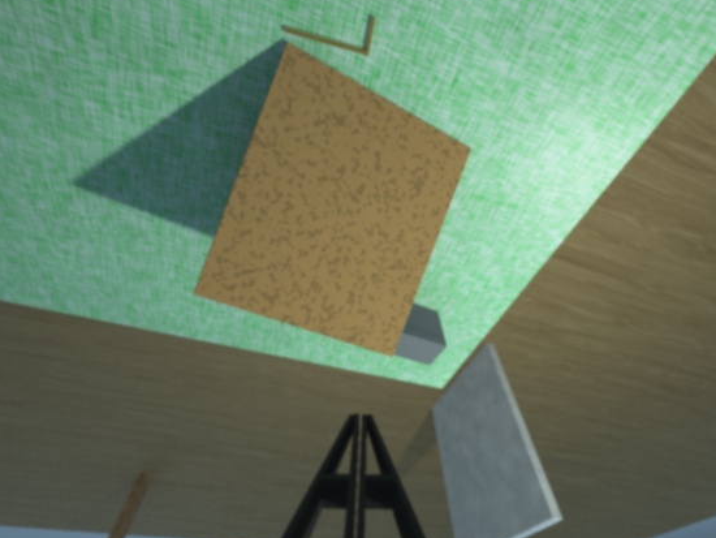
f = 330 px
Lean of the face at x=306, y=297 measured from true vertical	54 deg
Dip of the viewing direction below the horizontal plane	55 deg
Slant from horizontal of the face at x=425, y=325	90 deg
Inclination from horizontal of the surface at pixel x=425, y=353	0 deg
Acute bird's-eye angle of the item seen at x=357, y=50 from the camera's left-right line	12 deg
